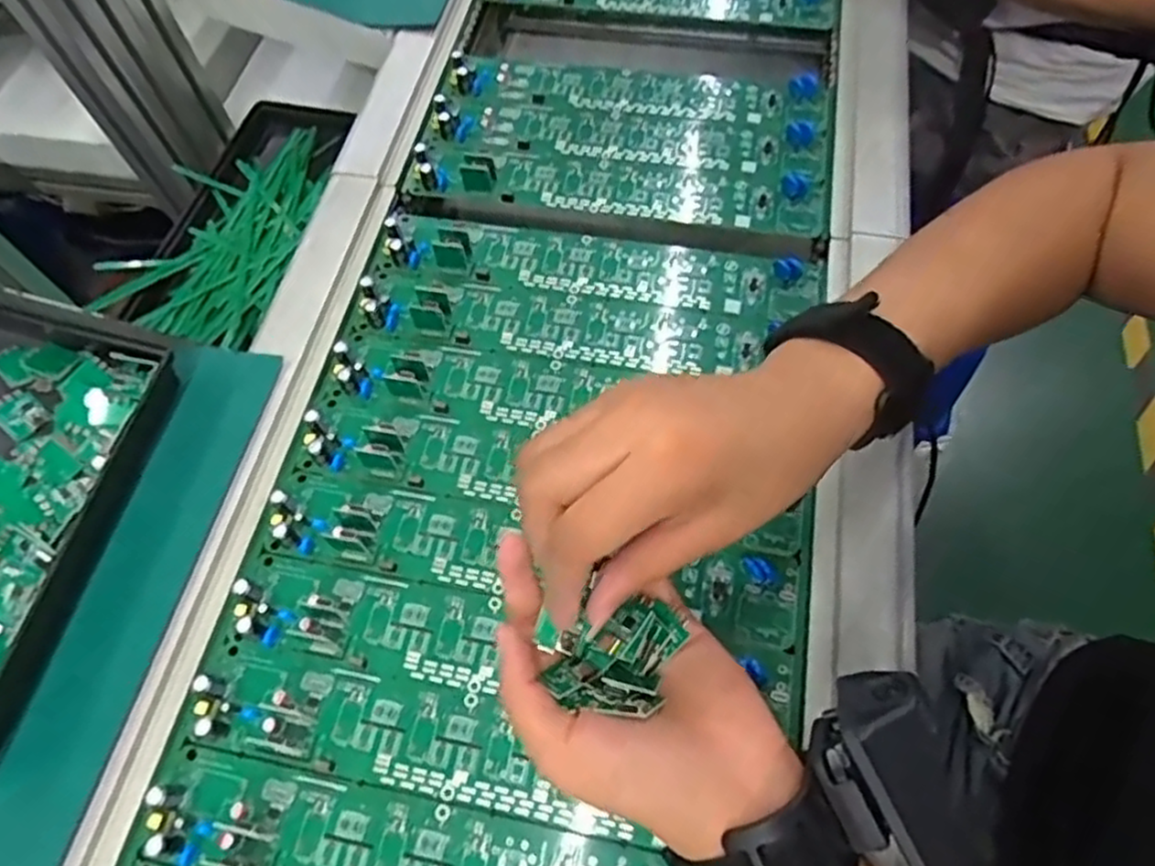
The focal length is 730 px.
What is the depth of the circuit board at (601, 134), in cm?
50.9
